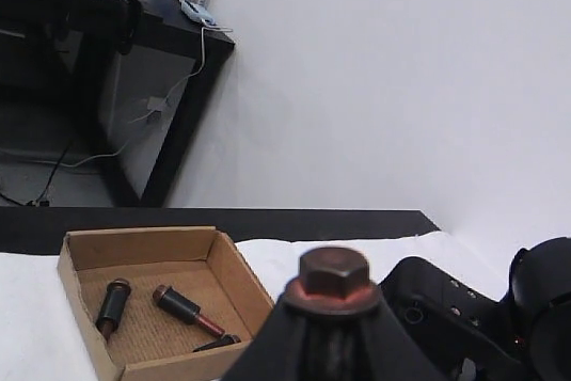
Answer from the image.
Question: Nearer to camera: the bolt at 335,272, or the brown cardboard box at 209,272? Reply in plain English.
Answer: The bolt sits closer.

